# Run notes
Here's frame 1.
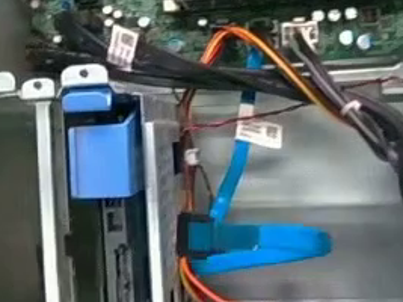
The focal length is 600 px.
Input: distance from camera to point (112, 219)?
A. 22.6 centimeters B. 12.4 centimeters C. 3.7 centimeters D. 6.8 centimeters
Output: A.
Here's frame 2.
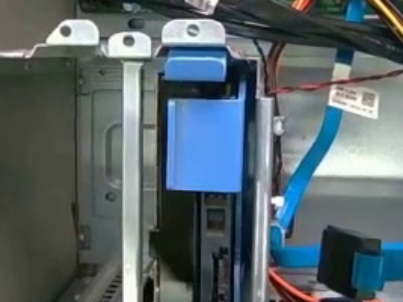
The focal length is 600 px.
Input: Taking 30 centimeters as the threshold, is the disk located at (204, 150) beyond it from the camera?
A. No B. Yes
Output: A.
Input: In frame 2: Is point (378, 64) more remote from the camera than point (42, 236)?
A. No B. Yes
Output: B.
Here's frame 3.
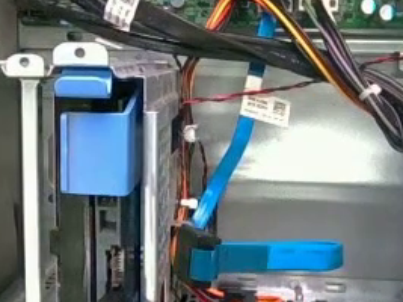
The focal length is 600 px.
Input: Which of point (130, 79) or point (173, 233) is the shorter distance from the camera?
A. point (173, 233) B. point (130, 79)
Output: B.
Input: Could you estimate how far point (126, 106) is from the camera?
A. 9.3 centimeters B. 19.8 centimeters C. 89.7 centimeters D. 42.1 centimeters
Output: B.
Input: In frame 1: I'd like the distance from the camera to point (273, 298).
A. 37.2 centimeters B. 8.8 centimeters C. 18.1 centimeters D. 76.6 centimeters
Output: A.
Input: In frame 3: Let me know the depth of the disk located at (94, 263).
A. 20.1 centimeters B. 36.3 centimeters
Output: A.
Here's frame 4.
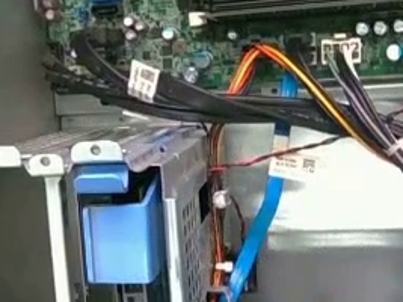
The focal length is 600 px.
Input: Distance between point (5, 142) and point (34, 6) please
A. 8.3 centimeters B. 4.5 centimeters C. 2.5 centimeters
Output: A.
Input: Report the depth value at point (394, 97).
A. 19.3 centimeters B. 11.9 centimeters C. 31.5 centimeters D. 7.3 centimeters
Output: C.
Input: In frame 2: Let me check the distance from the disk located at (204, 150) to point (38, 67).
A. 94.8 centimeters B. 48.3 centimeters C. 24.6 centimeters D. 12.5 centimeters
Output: D.
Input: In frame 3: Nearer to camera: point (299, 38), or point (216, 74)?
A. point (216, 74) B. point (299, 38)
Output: B.
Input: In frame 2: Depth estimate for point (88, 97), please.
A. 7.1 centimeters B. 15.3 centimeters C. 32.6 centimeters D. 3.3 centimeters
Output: C.
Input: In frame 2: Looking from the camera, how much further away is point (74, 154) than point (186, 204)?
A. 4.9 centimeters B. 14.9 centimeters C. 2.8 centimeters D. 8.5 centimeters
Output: B.
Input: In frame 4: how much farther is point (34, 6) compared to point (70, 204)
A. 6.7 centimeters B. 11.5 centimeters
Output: B.
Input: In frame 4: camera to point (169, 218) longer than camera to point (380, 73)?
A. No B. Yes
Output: A.
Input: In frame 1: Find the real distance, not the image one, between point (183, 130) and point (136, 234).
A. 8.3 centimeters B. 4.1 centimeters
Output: A.
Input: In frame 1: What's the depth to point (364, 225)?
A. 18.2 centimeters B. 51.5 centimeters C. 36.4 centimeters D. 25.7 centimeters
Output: C.
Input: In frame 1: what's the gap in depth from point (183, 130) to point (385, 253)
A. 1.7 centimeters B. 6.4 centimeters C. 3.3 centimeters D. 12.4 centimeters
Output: B.
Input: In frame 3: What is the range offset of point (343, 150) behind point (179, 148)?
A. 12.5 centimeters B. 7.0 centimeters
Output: B.
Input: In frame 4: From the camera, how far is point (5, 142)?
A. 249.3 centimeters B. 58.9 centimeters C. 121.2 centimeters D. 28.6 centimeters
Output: D.
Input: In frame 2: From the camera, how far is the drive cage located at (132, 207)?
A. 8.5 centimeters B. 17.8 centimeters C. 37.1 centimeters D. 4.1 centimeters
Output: B.
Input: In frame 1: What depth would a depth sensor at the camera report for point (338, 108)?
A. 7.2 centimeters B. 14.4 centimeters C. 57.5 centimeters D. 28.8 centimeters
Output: D.
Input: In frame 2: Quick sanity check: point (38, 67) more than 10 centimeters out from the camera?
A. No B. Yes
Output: B.
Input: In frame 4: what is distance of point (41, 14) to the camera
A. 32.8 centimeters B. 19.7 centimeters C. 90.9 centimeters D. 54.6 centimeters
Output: A.
